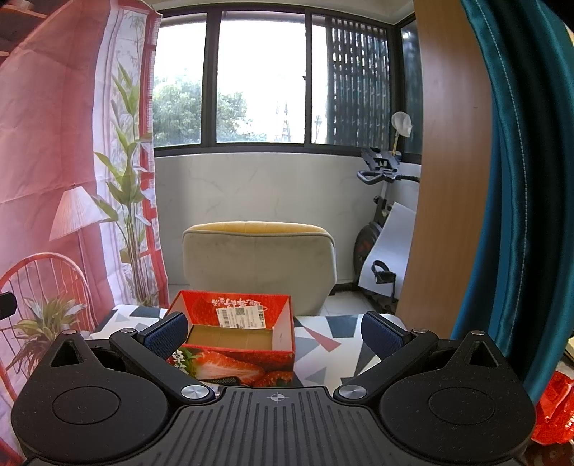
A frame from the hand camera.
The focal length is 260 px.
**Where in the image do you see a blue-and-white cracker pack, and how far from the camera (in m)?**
I can't find the blue-and-white cracker pack in this picture.

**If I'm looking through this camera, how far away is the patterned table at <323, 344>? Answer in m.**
0.696 metres.

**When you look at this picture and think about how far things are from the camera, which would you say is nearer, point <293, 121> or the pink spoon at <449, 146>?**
I don't see the pink spoon anywhere in the frame.

